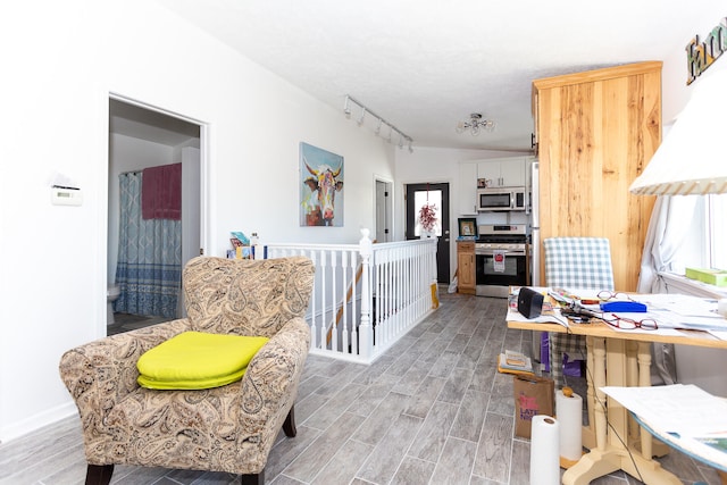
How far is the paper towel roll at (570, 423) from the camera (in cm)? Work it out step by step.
Edges: (567, 387), (569, 466)
Actual span ≈ 36.2 cm
Span in pixels = √((569 − 567)² + (466 − 387)²) = 79 px
Focal length ≈ 350 px
Depth = focal length × actual span / span in pixels = 350 × 36.2 / 79 = 160.4 cm
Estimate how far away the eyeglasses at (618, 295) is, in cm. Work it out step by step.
Edges: (595, 294), (636, 300)
Actual span ≈ 21.2 cm
Span in pixels = √((636 − 595)² + (300 − 294)²) = 41 px
Depth = focal length × actual span / span in pixels = 350 × 21.2 / 41 = 181.0 cm
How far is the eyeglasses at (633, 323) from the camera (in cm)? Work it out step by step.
Edges: (602, 320), (658, 327)
Actual span ≈ 21.6 cm
Span in pixels = √((658 − 602)² + (327 − 320)²) = 56 px
Depth = focal length × actual span / span in pixels = 350 × 21.6 / 56 = 135.0 cm
